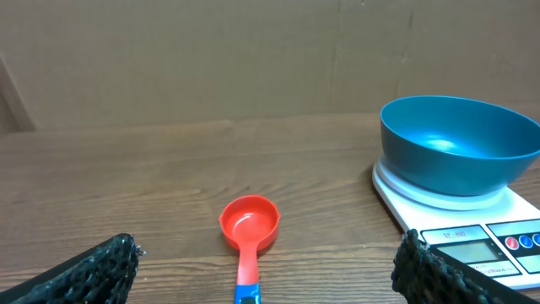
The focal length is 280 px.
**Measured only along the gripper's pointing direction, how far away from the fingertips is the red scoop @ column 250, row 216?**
188 millimeters forward.

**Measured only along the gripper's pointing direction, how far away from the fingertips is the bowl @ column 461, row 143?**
277 millimeters forward.

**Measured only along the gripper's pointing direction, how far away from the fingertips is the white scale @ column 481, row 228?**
149 millimeters forward.

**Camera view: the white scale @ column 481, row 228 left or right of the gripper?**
The white scale @ column 481, row 228? right.

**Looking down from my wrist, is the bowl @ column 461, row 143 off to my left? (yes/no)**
No.

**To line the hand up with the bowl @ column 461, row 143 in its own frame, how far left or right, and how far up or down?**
The sideways and vertical offset from the gripper's axis to the bowl @ column 461, row 143 is 267 millimeters to the right and 83 millimeters down.

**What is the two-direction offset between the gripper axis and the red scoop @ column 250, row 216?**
It's 24 millimeters to the left and 139 millimeters down.

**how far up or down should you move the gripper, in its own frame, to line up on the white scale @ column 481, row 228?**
Move the gripper 123 millimeters down.

